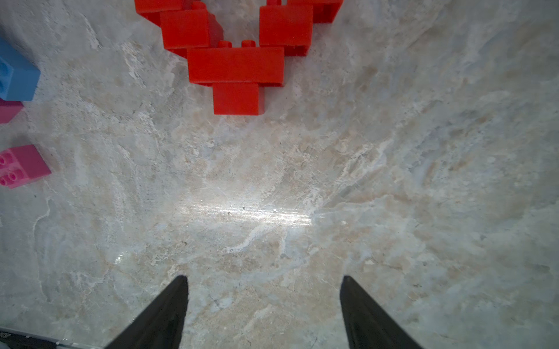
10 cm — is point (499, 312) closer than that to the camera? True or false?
False.
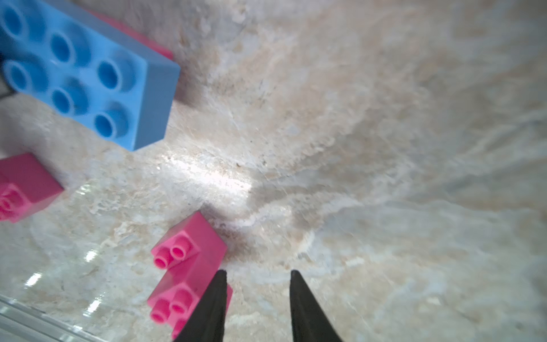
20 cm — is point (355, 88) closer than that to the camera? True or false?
True.
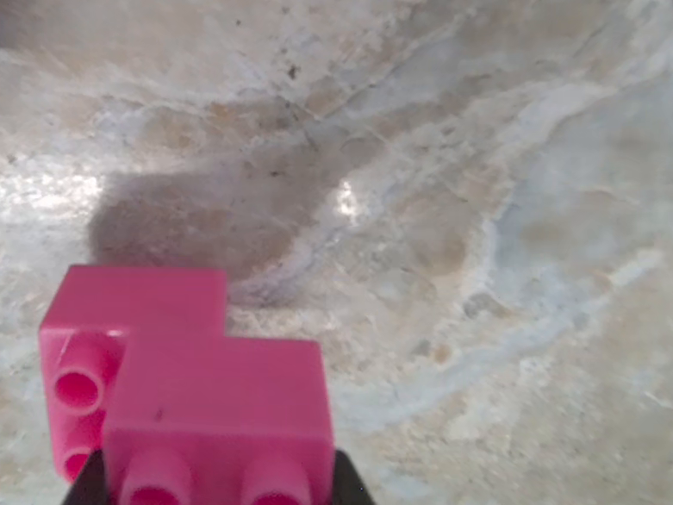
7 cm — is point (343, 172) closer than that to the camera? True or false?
False.
